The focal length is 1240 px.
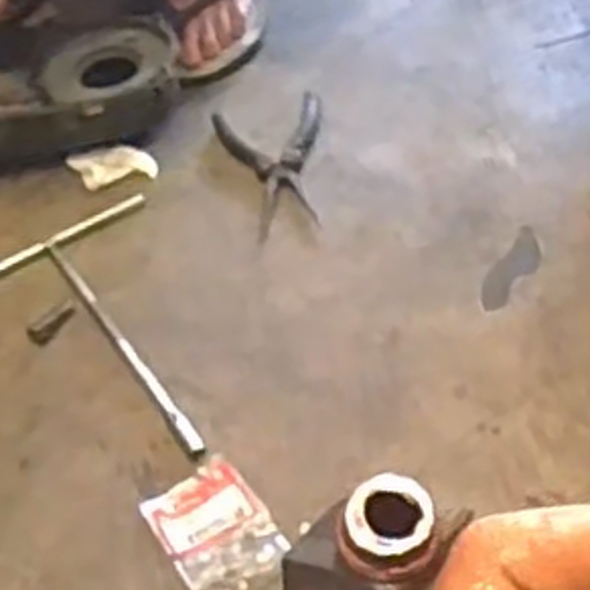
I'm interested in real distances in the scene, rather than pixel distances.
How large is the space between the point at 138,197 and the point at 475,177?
0.326m

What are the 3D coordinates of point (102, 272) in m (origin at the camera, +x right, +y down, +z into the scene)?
(-0.174, -0.020, 1.142)

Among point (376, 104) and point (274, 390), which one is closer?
point (274, 390)

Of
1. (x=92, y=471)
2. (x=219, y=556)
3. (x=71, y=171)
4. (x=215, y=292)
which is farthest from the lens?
(x=71, y=171)

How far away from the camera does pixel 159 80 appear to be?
1276 millimetres

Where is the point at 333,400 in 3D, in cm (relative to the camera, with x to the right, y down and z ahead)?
(3.2, 8.6, 100.7)

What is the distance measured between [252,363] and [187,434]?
3.44 inches

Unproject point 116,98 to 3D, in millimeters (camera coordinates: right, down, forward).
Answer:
(-176, -194, 1249)

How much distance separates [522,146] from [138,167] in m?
0.379

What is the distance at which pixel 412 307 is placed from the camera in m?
1.072

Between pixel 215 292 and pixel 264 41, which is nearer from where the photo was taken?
pixel 215 292

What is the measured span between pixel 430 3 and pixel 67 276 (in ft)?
1.778

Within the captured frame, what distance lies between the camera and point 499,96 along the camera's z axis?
4.150 ft

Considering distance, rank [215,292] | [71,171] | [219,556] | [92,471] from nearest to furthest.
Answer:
[219,556], [92,471], [215,292], [71,171]

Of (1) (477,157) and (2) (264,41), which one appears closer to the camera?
(1) (477,157)

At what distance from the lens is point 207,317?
3.578 ft

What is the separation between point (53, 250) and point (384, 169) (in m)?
0.321

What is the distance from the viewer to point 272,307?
3.587ft

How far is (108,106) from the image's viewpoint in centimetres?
124.2

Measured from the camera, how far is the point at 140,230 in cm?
118.2

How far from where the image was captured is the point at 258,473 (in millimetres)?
961

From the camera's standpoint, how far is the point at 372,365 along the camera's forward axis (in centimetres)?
102.8

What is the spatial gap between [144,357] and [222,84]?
15.21 inches
